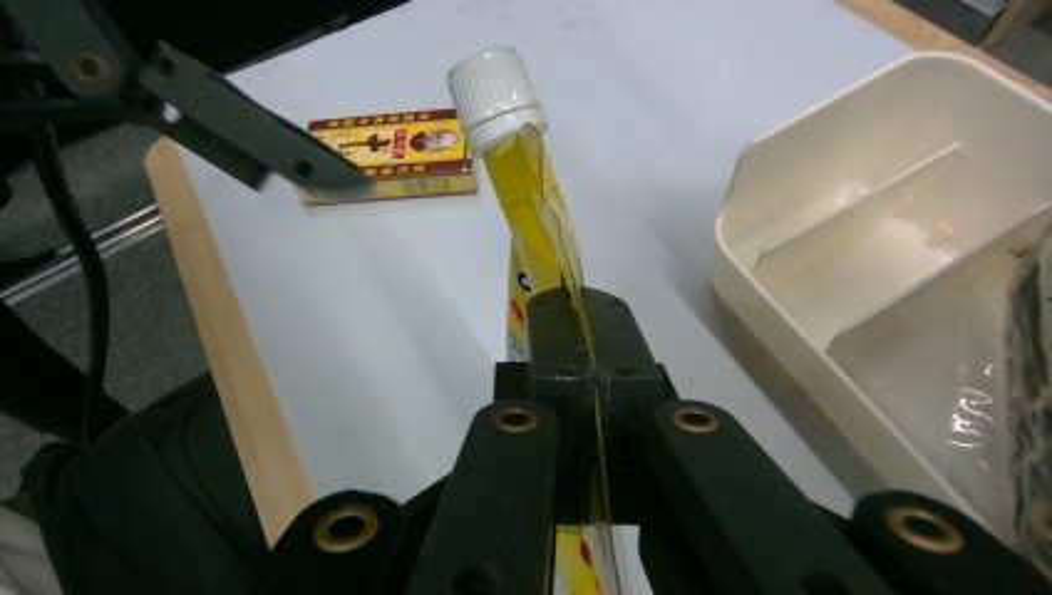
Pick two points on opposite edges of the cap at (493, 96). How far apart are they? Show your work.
Actual size ≈ 1.7 cm
Edge pixels: (477, 53), (507, 134)
Size in pixels = sqrt((507 - 477)^2 + (134 - 53)^2) = 86 px
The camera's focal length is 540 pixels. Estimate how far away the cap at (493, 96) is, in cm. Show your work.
Distance from the camera = focal length * actual size / size in pixels = 540 * 1.7 / 86 = 10.7 cm
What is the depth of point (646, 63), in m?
0.411
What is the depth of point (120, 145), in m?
1.365
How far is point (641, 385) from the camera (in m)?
0.079
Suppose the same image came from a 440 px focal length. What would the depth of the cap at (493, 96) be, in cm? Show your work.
Distance from the camera = focal length * actual size / size in pixels = 440 * 1.7 / 86 = 8.7 cm
